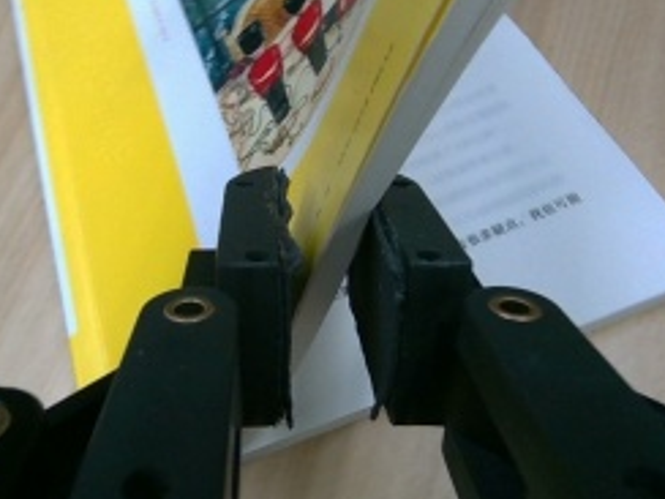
Find the distance between the spot at column 39, row 304 and the camera. Measure in meters.

0.155 m

Is the spot at column 99, row 192 located more distant from the camera compared to the spot at column 500, row 358? (yes/no)

yes

Measure the straight-line distance from the spot at column 94, row 235 to the spot at column 94, row 167. Measure in meters.

0.024 m

For this photo, is the spot at column 192, row 437 or the spot at column 94, row 167 closer to the camera?

the spot at column 192, row 437

Quick one: depth of the spot at column 94, row 235, in meters?

0.161 m

How far is the spot at column 88, row 145 from where the picture was taken, in meters?

0.176 m

